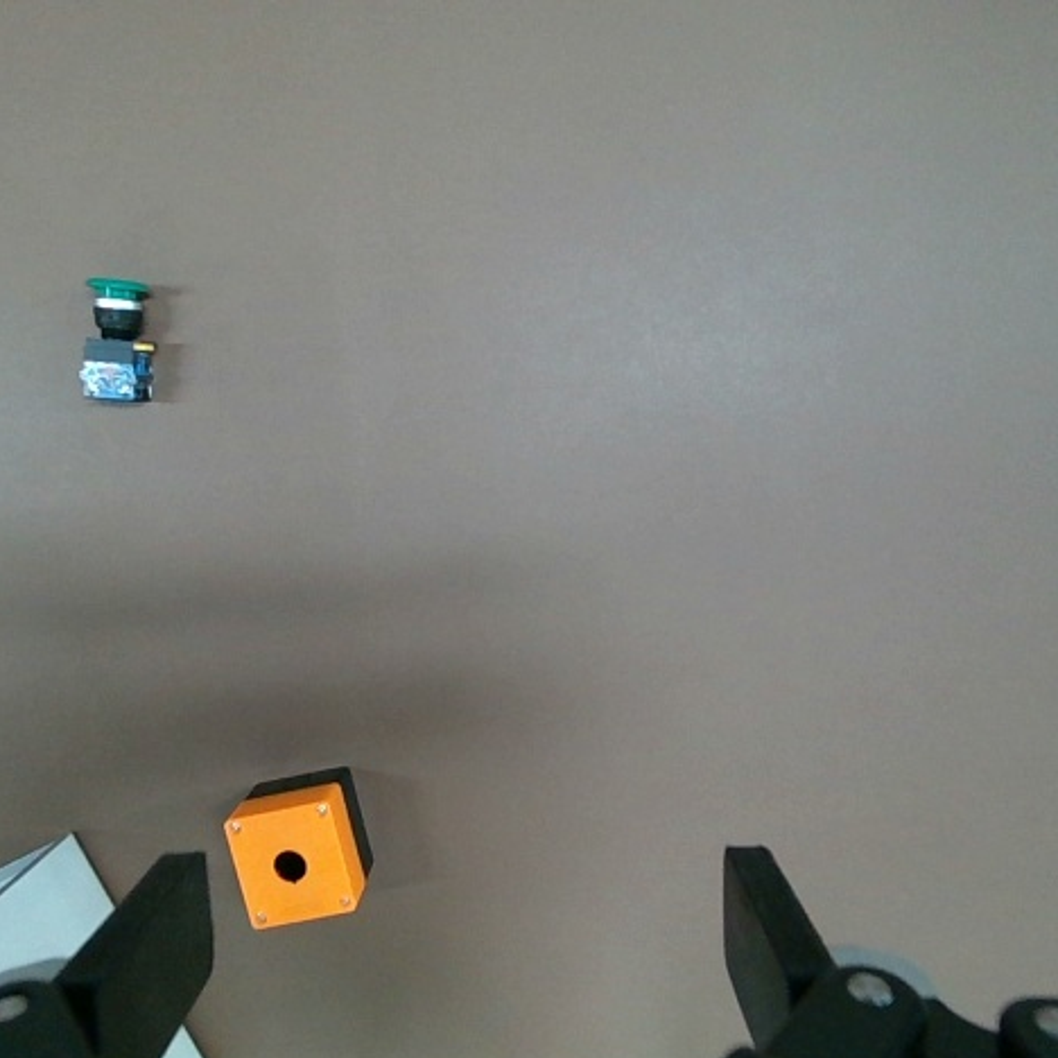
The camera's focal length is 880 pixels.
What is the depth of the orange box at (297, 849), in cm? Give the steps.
True span ~ 8.7 cm
Opposite edges: (236, 865), (365, 832)
Span in the image = sqrt((365 - 236)**2 + (865 - 832)**2) = 133 px
Depth = focal length * true span / span in the image = 880 * 8.7 / 133 = 57.6 cm
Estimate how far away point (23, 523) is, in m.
0.610
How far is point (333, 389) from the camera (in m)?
0.594
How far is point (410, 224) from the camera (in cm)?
57.8
